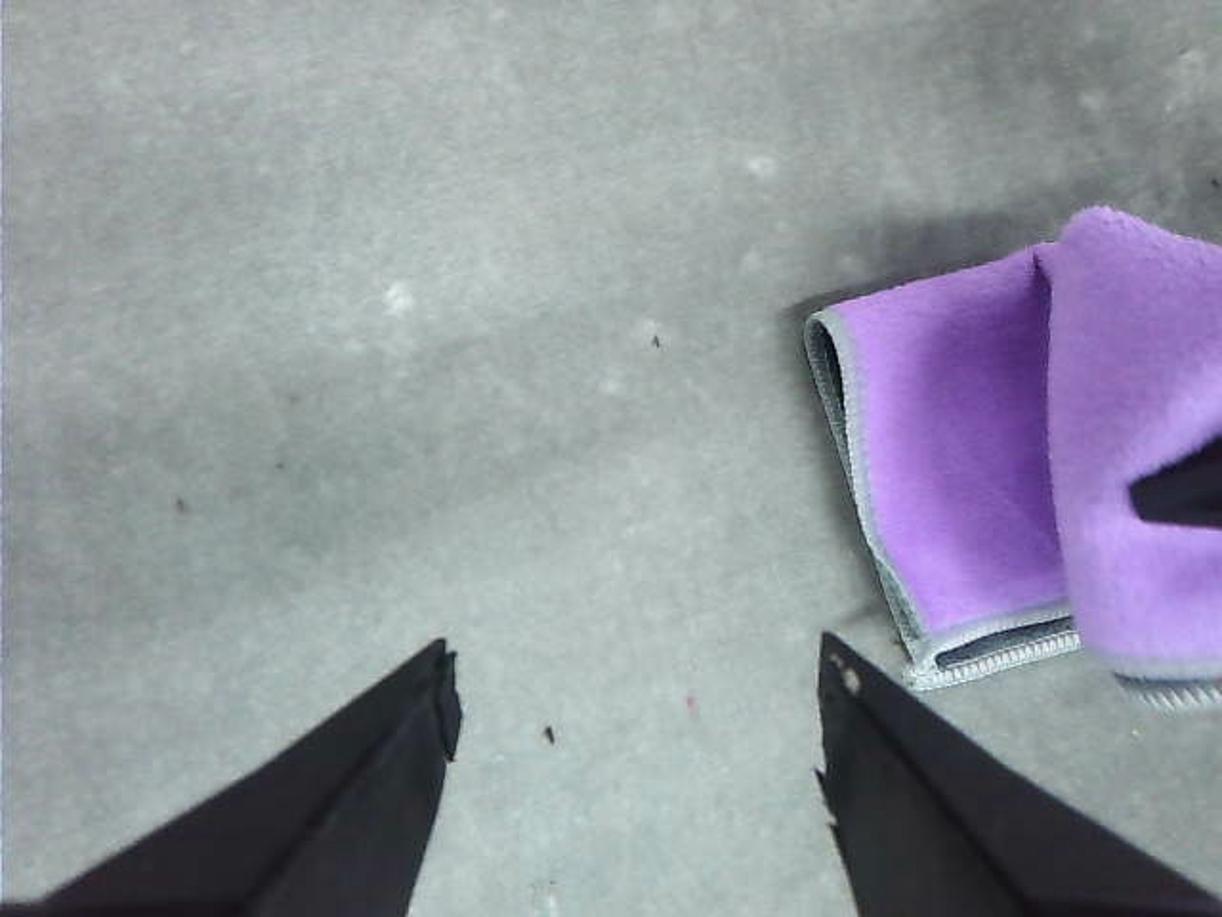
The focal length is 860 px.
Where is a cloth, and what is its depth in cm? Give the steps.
Position in the image: (1003, 392)
Opposite edges: (1013, 254), (1022, 661)
Span in pixels = sqrt((1022 - 1013)**2 + (661 - 254)**2) = 407 px
Actual span ~ 13.3 cm
Depth = focal length * actual span / span in pixels = 860 * 13.3 / 407 = 28.1 cm
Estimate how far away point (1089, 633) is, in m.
0.222
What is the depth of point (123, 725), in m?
0.243
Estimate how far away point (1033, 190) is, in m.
0.309
